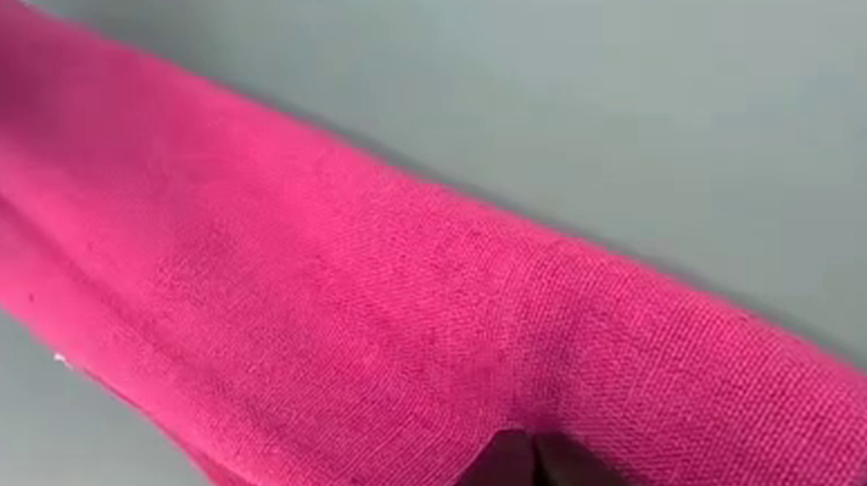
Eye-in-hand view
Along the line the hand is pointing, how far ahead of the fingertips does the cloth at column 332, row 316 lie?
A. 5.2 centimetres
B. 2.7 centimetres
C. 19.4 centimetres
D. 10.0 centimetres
B. 2.7 centimetres

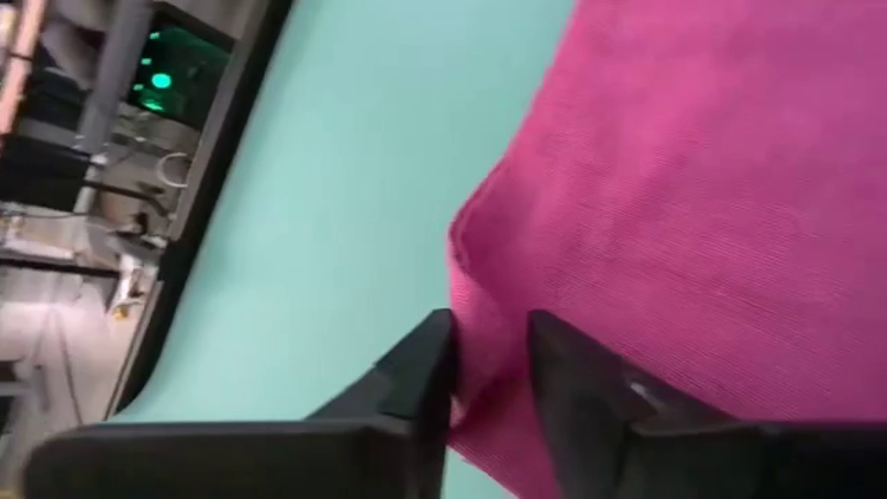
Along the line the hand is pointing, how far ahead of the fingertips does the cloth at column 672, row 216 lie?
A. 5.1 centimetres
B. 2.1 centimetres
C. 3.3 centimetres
B. 2.1 centimetres

